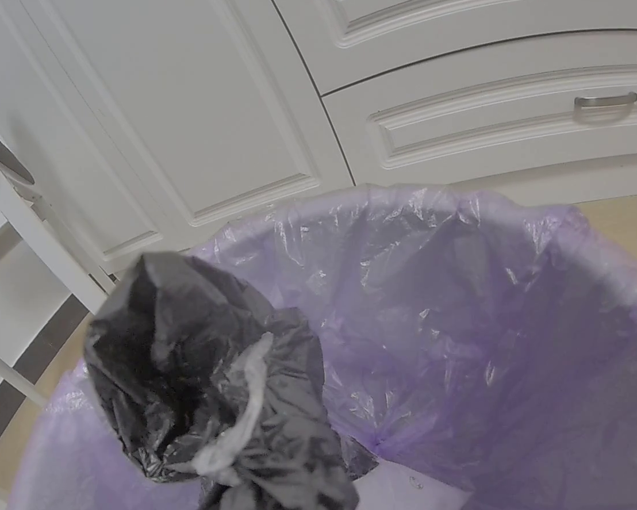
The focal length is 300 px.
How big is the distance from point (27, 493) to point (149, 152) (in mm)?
574

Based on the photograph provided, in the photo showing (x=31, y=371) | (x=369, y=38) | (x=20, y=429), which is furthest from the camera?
(x=31, y=371)

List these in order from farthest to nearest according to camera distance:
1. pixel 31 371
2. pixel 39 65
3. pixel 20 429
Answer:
pixel 31 371 > pixel 20 429 > pixel 39 65

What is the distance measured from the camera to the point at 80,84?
0.418 m

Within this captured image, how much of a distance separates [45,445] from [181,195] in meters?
0.547

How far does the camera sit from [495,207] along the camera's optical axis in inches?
4.25

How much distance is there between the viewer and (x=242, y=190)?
532 millimetres

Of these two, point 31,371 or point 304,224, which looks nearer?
point 304,224

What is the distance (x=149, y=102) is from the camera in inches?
17.34

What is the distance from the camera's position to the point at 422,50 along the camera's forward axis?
0.343m

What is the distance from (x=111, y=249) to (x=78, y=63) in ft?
1.655

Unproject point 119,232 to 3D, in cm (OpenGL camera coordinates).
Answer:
(-51.0, 7.2, -66.6)

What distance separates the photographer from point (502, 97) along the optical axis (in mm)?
358

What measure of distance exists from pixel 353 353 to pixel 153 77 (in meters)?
0.517

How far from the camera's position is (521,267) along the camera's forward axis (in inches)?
3.90

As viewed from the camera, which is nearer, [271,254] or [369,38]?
[271,254]

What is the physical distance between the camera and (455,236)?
11.9cm

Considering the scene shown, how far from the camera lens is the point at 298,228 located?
16.1cm

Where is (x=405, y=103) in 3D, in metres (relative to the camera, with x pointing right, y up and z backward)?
(0.123, 0.209, -0.394)

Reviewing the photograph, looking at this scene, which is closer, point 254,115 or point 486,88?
point 486,88

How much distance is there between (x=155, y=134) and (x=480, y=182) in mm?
555

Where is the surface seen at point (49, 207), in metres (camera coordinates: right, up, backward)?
(-0.555, 0.119, -0.469)

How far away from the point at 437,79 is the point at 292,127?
21.6cm
